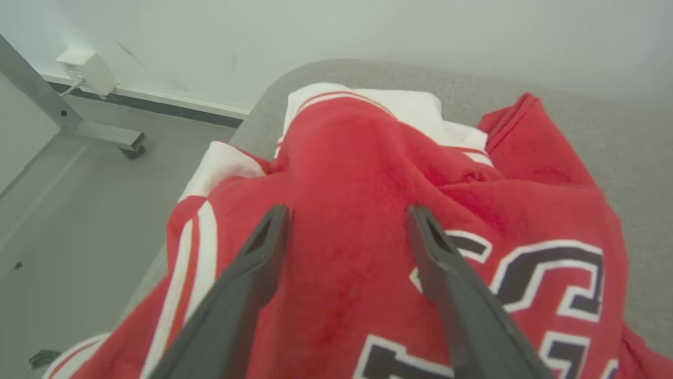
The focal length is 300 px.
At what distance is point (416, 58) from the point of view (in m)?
0.434

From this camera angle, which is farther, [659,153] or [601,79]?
[601,79]

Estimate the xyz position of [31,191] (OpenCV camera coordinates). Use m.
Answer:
(-0.673, 0.004, 0.621)

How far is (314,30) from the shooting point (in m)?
0.444

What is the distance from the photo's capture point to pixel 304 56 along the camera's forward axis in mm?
482

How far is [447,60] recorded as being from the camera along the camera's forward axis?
42.5cm

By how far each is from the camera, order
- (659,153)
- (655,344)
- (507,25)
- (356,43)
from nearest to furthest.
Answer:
(655,344) → (659,153) → (507,25) → (356,43)

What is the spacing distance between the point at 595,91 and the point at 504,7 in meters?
0.183

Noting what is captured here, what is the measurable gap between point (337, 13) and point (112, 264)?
1.839 ft

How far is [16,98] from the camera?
0.556 m

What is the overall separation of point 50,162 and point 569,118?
0.960 m

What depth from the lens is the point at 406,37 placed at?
1.365 feet

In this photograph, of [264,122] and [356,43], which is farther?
[356,43]

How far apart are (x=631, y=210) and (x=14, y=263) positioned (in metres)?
0.896

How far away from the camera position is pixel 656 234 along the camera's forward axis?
0.562 feet

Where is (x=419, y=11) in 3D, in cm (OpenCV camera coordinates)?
(10.8, -23.0, 38.7)

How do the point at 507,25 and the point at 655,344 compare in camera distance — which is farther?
the point at 507,25

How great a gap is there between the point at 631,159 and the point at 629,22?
0.805 ft

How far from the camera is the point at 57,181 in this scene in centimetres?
63.7

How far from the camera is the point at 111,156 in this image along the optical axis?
26.00 inches

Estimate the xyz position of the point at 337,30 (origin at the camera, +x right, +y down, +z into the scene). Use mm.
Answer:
(2, -230, 434)

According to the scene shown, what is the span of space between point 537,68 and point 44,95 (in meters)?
0.908

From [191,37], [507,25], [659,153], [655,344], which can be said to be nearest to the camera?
[655,344]
